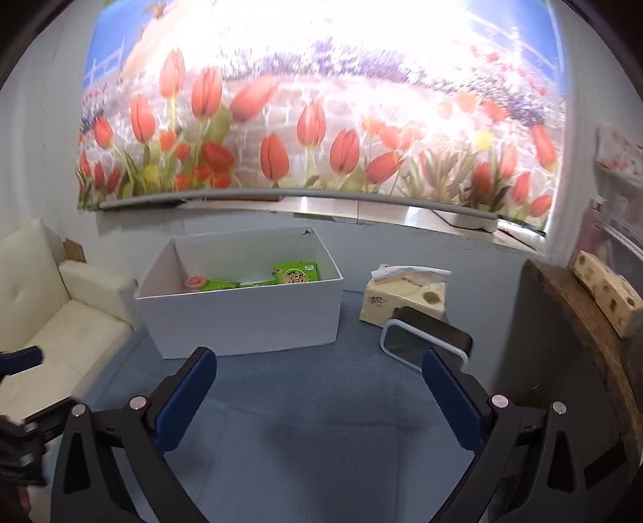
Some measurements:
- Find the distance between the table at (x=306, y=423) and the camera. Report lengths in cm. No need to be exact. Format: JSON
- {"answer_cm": 27}
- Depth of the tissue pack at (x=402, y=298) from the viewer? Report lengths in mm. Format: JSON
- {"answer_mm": 371}
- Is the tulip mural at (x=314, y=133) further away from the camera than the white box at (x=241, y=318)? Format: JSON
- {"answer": true}
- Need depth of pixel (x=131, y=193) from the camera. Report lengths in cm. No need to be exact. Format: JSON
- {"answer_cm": 50}
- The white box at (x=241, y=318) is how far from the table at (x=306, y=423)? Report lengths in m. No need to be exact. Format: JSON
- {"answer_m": 0.16}
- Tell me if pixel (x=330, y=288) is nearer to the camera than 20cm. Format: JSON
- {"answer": false}
